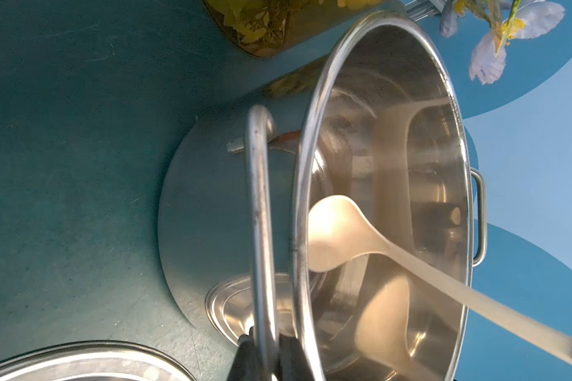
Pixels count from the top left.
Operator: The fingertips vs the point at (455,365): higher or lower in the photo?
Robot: higher
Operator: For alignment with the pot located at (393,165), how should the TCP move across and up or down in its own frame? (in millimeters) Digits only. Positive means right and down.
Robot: (127, 40)
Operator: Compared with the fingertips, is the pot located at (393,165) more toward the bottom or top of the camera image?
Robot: top
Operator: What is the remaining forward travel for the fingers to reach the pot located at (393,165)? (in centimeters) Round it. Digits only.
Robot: 21
